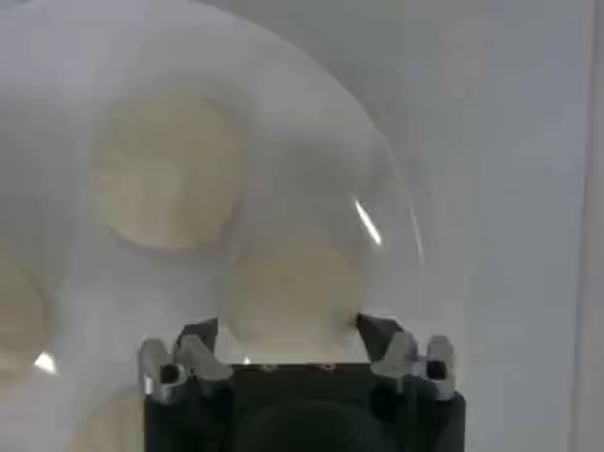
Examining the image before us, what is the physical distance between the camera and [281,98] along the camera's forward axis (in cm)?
22.6

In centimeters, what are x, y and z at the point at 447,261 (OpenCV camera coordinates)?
(9.8, 2.4, 28.1)

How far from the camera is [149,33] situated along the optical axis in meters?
0.197

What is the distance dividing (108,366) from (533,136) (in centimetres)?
32.5

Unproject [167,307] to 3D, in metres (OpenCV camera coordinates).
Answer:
(-0.073, 0.045, 0.213)

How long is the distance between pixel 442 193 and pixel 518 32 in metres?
0.138

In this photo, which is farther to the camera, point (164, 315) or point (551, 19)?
point (551, 19)

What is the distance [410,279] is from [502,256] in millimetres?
82

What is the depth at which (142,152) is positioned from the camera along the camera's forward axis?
0.206 metres

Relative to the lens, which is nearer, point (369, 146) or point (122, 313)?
point (122, 313)

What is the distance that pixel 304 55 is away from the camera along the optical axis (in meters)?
0.224

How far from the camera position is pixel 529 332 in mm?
309

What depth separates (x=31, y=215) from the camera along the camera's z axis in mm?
189

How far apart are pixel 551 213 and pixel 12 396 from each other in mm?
370

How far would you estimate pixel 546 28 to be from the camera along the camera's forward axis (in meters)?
0.316

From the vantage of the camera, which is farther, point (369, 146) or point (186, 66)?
point (369, 146)

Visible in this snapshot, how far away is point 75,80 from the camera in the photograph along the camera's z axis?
0.191 m
